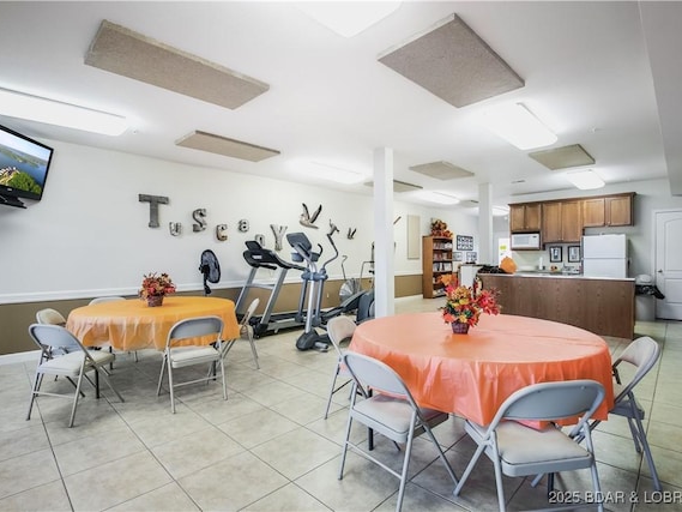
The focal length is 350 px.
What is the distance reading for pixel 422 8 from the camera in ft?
6.99

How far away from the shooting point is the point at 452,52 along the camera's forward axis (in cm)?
250

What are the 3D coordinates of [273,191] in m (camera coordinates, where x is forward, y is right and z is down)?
(6.91, -1.33, -1.28)

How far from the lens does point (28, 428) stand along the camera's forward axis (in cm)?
273

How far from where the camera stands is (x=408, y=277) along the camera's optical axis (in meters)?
10.1

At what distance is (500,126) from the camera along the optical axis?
3864mm

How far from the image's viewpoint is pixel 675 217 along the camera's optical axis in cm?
698

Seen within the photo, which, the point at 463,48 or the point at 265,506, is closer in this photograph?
the point at 265,506

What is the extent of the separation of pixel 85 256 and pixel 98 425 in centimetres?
287

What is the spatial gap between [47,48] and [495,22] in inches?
123

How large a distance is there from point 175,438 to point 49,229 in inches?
142

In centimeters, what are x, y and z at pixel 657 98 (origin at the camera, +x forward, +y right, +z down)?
(267, 239, -119)

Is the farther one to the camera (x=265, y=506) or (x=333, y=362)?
(x=333, y=362)

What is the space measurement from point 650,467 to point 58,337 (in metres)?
4.17

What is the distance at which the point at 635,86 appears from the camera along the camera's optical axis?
3.11 meters

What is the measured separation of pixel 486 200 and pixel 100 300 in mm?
6819

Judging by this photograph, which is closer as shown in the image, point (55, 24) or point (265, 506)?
point (265, 506)

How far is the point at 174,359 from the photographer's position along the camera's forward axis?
3140mm

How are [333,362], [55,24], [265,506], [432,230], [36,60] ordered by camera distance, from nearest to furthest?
[265,506] < [55,24] < [36,60] < [333,362] < [432,230]

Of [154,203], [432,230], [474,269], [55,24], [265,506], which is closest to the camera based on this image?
[265,506]

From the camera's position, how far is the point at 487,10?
2138 millimetres

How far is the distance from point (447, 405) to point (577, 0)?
2.41 metres

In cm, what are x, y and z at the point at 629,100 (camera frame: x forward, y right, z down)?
(338, 276, -149)
